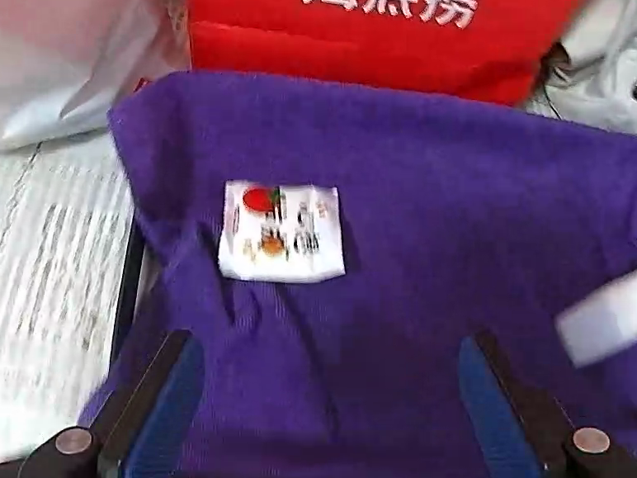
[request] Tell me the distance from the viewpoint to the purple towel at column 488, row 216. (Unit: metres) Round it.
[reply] 0.29m
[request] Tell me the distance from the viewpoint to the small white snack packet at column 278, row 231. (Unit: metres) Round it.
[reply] 0.25m
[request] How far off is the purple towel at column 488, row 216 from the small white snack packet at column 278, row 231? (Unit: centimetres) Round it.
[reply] 13cm
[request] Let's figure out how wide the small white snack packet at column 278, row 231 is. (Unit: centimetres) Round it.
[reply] 6cm
